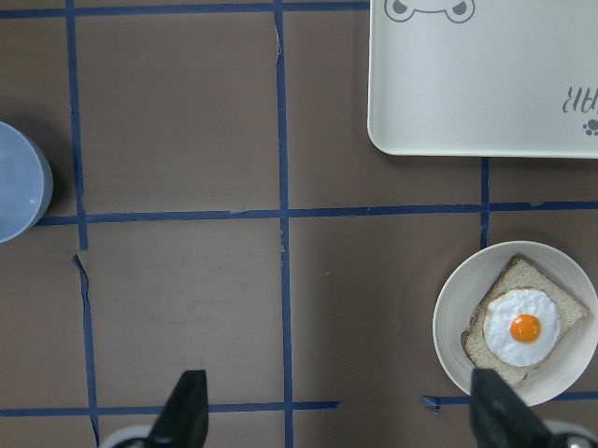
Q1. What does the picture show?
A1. A robot gripper's view of a brown surface marked with blue lines, with a fried egg on a slice of bread in a white dish, a white tray with a cartoon face, and a light blue round dish.

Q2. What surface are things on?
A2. A brown surface with a blue tape grid

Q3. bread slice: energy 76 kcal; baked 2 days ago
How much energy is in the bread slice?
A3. 76 kcal

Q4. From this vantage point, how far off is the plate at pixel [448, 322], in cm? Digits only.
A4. 52.0

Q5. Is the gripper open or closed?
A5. It's open.

